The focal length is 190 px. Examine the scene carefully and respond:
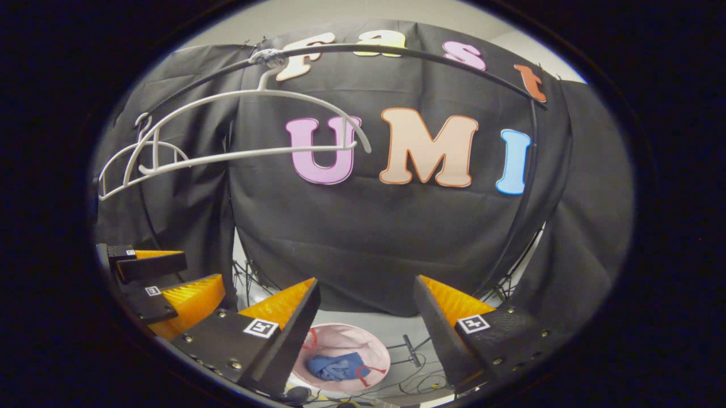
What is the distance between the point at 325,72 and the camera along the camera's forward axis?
519 millimetres

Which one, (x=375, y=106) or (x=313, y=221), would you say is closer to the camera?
(x=375, y=106)

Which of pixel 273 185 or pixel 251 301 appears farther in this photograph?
pixel 251 301

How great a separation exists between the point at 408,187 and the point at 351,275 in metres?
0.518

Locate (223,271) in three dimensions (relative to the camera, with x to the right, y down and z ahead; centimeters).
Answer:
(-77.6, 40.2, 71.0)

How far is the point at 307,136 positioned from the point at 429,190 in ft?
1.680

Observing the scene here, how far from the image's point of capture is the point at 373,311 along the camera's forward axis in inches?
36.24

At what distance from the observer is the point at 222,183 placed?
0.643 meters

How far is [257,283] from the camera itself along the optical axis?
888 mm

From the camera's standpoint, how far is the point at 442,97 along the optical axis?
1.641 feet

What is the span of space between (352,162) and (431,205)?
343 millimetres

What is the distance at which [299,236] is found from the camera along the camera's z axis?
73.7 centimetres

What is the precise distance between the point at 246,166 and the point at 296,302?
78.7 centimetres

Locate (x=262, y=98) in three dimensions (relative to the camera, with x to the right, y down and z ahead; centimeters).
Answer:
(-46.0, -55.7, 57.8)

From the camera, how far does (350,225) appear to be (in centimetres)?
70.5

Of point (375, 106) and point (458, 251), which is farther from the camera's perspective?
point (458, 251)

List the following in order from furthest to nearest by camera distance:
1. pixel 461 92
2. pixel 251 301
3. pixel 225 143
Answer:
1. pixel 251 301
2. pixel 225 143
3. pixel 461 92

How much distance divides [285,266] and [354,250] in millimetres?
383

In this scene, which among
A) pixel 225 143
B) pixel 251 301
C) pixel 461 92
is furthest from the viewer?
pixel 251 301

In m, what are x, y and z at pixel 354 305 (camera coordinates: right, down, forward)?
(-0.062, 0.638, 0.905)

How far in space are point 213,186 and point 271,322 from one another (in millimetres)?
807

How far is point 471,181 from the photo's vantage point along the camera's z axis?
1.975 ft

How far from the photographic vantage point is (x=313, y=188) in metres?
0.662
